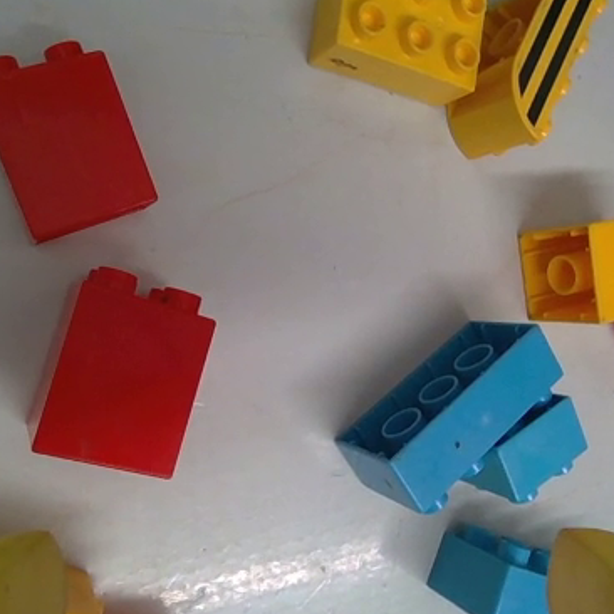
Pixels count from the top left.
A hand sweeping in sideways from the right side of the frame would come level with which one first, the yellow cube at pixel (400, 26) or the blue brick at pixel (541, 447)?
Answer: the blue brick
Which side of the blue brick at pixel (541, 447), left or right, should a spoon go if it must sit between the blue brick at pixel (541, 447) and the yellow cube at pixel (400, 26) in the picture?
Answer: left
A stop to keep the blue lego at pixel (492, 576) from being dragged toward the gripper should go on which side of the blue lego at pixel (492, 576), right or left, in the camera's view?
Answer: left
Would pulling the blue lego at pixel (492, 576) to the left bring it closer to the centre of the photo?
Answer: yes
